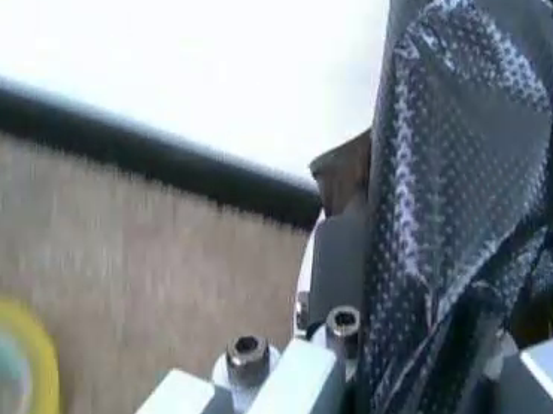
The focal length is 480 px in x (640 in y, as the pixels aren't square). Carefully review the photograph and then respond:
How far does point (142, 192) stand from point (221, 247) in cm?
8.9

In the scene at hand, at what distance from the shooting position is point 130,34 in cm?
42.2

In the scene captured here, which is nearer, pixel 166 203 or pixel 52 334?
pixel 52 334

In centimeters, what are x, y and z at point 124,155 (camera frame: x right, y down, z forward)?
(-14.5, -3.8, 49.4)

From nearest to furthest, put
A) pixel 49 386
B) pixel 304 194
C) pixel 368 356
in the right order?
1. pixel 368 356
2. pixel 49 386
3. pixel 304 194

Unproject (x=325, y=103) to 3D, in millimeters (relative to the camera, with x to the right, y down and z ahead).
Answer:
(46, -71, 439)

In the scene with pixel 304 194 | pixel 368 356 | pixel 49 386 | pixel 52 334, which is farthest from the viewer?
pixel 304 194

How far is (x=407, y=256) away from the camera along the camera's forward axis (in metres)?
0.081

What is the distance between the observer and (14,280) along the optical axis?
0.435 m

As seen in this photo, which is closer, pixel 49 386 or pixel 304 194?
pixel 49 386

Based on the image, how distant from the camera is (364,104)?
436 millimetres

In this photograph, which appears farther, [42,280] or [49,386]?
[42,280]

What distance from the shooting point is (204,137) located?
478 mm

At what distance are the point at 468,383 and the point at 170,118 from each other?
0.417m

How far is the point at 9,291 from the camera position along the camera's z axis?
429 millimetres

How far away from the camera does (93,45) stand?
0.431 m

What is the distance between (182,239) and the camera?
1.617ft

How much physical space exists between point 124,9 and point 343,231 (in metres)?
0.340

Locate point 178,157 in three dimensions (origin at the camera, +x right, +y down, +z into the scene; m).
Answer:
(-0.094, -0.037, 0.491)

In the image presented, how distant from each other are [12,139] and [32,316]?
5.67 inches

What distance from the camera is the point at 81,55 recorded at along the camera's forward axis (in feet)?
1.441

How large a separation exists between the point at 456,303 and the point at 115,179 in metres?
0.466
